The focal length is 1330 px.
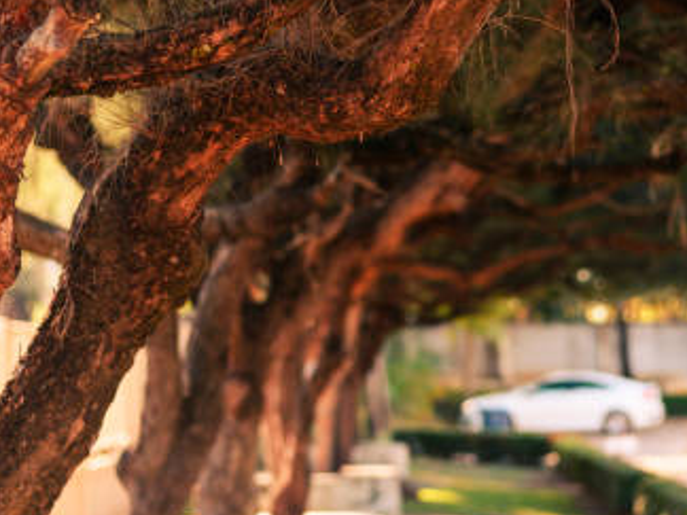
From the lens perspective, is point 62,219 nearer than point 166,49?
No

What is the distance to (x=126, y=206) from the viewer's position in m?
4.42

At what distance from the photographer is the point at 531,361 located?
42.2 m

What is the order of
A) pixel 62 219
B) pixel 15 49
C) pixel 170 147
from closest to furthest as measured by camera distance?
pixel 15 49 → pixel 170 147 → pixel 62 219

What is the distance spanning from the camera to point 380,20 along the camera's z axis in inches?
184

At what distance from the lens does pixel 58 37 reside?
10.8 ft

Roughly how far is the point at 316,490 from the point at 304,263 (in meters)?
6.96

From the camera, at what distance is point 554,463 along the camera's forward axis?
26882 mm

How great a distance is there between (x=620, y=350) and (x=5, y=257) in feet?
132

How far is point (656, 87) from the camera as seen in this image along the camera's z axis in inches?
251

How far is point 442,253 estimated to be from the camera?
1736 cm

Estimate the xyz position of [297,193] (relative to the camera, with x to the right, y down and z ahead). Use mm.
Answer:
(-248, -348, 7316)

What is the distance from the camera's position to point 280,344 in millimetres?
10524

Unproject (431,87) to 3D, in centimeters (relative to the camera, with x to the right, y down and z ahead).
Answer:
(25, -49, 381)

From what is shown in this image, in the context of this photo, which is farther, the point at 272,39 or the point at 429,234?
the point at 429,234

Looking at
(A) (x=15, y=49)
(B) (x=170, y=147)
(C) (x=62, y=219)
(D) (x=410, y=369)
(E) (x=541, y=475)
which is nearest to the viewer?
(A) (x=15, y=49)

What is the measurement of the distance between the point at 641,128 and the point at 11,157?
5.83 meters

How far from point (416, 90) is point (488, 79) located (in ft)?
8.03

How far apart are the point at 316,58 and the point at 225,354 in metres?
4.33

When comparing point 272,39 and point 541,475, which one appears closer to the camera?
point 272,39

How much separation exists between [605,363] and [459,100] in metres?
37.0

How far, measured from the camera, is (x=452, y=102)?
6902 mm

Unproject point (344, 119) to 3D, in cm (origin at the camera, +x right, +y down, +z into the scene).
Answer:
(0, -40, 388)
